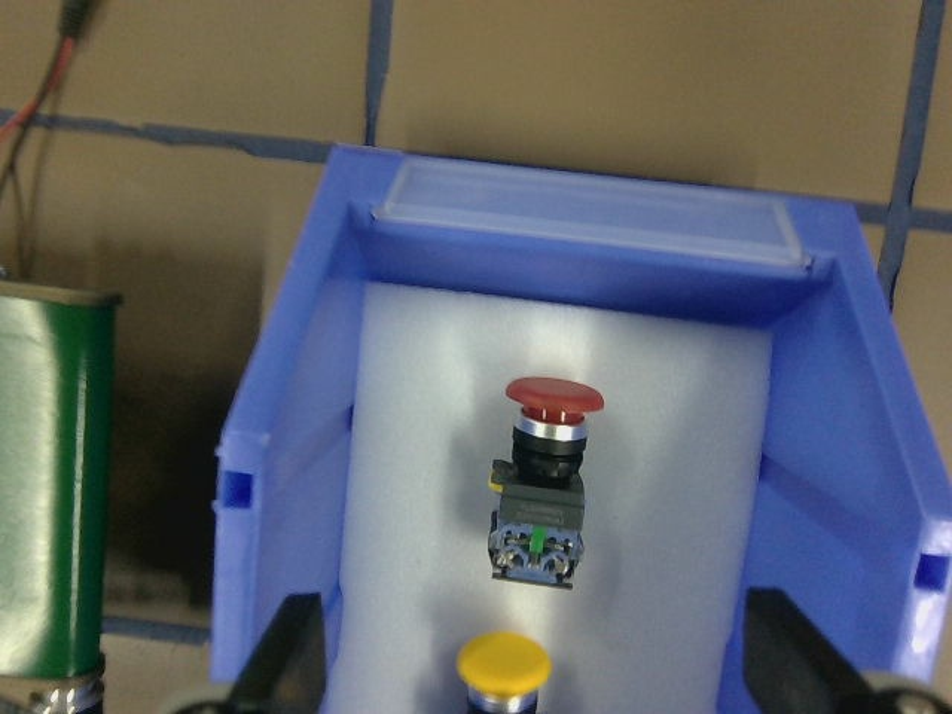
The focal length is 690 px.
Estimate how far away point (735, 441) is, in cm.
29.1
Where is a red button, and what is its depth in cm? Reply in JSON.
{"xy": [551, 400], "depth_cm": 26.0}
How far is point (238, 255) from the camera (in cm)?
32.2
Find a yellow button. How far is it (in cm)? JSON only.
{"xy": [503, 665], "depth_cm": 27.9}
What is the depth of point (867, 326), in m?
0.23
